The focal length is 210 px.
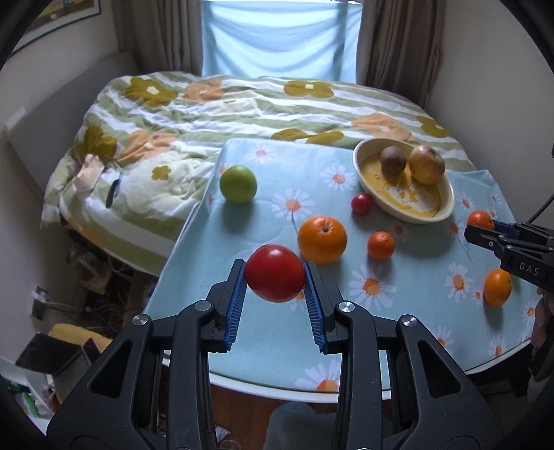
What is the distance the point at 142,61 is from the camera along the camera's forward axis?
3.318ft

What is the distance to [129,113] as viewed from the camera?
0.771 m

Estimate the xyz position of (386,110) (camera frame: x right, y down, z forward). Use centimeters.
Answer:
(57.1, -52.0, 90.4)

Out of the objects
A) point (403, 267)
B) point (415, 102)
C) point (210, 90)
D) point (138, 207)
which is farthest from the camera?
point (415, 102)

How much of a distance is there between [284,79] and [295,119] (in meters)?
0.467

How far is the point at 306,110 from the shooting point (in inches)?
33.69

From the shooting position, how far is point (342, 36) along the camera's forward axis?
3.511 feet

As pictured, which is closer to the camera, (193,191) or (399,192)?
(399,192)

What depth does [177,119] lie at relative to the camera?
852 millimetres

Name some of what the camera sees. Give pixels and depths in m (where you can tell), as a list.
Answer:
- red tomato (275,277): 0.099 m
- daisy-print tablecloth (398,311): 0.204 m
- orange (497,287)

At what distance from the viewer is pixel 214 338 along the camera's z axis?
61 mm

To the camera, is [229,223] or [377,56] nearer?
[229,223]

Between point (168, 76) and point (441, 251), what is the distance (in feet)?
5.121

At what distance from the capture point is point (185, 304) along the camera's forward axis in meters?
0.214

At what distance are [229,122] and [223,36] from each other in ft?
3.071

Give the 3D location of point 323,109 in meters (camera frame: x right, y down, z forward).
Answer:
(0.214, -0.459, 0.863)

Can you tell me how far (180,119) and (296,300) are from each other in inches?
37.05

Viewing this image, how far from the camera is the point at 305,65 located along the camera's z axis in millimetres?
1271
